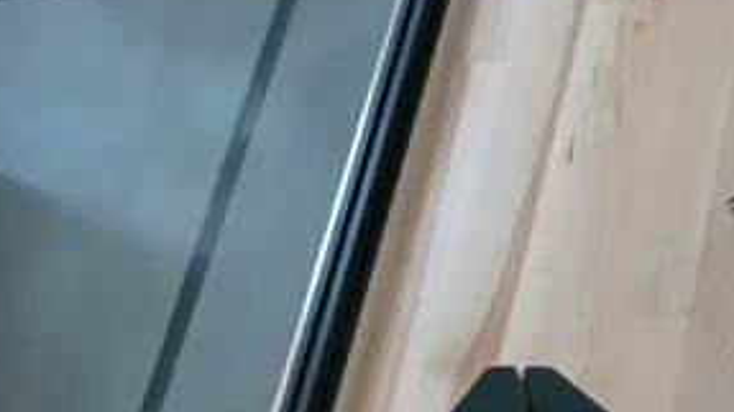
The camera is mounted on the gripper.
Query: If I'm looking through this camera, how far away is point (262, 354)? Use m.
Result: Its depth is about 1.79 m.
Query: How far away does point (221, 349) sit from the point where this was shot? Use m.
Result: It's roughly 1.87 m from the lens.
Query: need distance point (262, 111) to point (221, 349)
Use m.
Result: roughly 0.61 m
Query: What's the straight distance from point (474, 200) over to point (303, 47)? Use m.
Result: Approximately 1.73 m.
